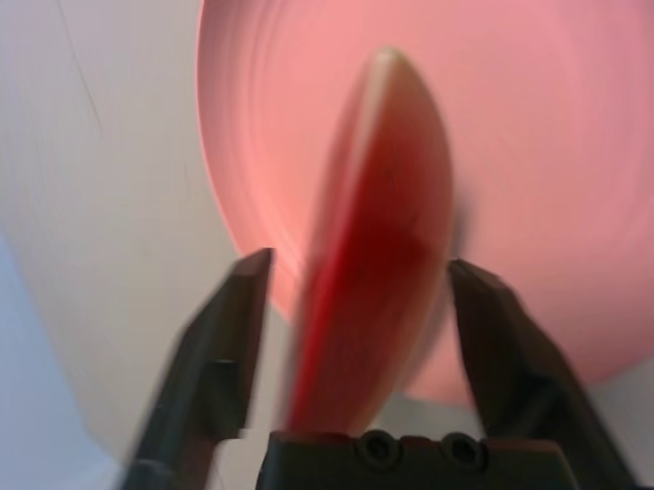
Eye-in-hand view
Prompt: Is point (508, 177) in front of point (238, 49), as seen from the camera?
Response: Yes

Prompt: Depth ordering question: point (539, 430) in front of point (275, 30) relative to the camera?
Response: Yes

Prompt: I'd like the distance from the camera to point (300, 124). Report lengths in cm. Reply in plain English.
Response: Relative to the camera, point (300, 124) sits at a depth of 18.1 centimetres.

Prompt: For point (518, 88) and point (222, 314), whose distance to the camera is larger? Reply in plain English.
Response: Comparing point (518, 88) with point (222, 314), the object at greater depth is point (518, 88).

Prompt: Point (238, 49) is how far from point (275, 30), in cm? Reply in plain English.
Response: The 3D distance between point (275, 30) and point (238, 49) comes to 2.5 centimetres.

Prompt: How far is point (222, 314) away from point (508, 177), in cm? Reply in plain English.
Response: The 3D distance between point (222, 314) and point (508, 177) comes to 10.1 centimetres.

